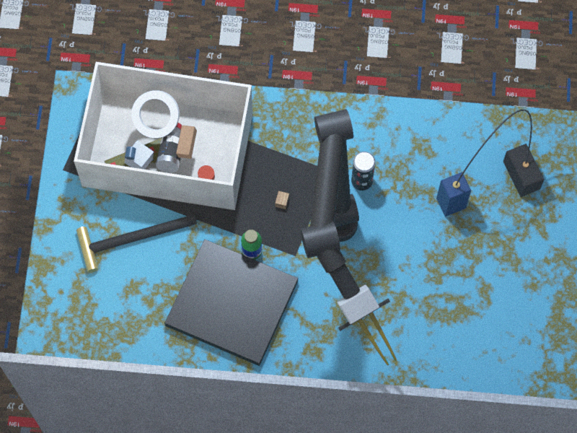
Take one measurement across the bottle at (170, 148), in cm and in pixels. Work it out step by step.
Physical span: about 11.8 cm
Edge pixels: (166, 172), (175, 125)
Span in pixels = sqrt((175 - 166)^2 + (172 - 125)^2) = 48 px
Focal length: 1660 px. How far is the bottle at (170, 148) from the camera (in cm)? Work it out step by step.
Depth = focal length * physical span / span in pixels = 1660 * 11.8 / 48 = 408.1 cm
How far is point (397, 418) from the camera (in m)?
3.976
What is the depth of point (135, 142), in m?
4.114
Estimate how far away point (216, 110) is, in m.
4.142
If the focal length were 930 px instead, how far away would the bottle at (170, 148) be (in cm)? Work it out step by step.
Depth = focal length * physical span / span in pixels = 930 * 11.8 / 48 = 228.6 cm
